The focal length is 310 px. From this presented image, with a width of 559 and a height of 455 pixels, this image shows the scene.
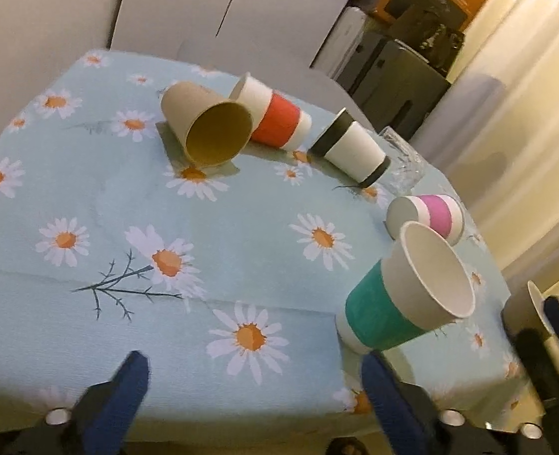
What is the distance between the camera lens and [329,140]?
367mm

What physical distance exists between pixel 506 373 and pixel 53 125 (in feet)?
2.04

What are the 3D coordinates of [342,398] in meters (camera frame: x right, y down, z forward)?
(0.046, 0.116, 0.188)

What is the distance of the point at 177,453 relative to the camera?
1.352 feet

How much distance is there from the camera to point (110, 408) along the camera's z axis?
68 mm

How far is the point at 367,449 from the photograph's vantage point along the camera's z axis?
56.2 centimetres

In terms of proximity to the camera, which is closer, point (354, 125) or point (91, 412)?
point (91, 412)

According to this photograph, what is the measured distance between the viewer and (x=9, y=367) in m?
0.11

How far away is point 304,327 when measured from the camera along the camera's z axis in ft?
0.71

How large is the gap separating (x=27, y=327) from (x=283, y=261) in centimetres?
19.4

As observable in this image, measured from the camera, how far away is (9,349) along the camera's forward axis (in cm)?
11.2

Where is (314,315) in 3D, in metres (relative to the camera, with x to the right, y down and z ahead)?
(0.027, 0.066, 0.227)

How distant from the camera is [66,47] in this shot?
30.51 inches

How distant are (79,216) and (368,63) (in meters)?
1.26

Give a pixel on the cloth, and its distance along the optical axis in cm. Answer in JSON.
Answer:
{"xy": [55, 298], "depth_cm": 14.6}

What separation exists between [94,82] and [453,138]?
1198 millimetres

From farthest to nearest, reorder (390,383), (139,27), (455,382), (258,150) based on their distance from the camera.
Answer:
(139,27) > (258,150) > (455,382) > (390,383)

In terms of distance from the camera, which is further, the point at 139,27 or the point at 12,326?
the point at 139,27
